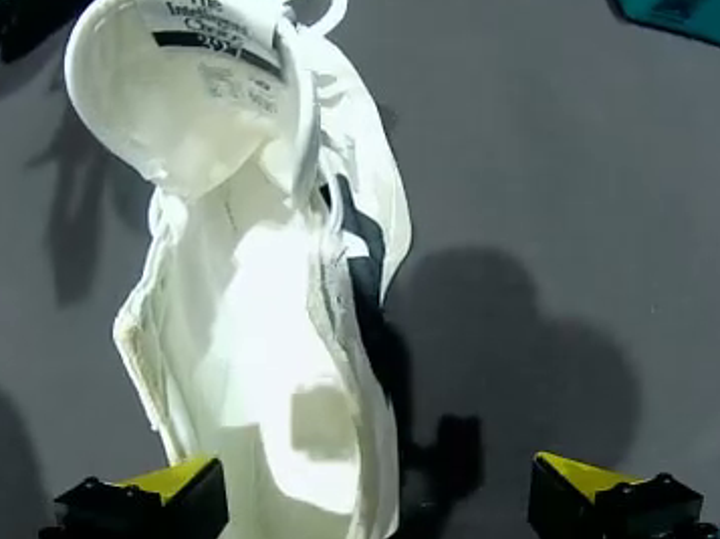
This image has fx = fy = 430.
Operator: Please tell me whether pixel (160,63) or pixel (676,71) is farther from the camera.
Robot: pixel (676,71)
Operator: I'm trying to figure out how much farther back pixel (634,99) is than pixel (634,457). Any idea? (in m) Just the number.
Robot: 0.044
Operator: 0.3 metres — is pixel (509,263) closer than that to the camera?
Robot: Yes.
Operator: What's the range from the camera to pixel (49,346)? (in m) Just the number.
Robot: 0.234
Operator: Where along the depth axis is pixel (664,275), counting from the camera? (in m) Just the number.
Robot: 0.215
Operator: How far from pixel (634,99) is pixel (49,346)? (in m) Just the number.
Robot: 0.438
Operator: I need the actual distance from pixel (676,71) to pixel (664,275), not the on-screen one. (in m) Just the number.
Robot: 0.176
